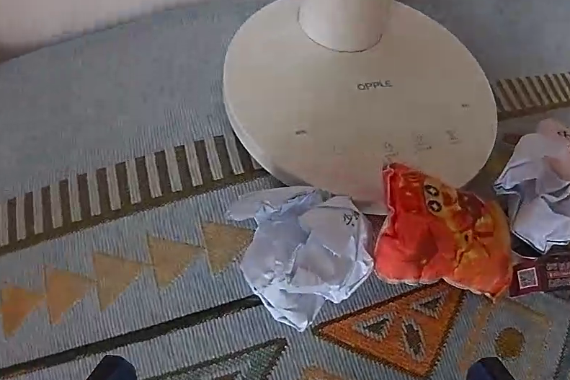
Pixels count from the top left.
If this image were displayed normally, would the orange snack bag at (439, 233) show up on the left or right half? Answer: Right
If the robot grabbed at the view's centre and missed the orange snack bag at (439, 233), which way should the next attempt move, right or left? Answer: Right
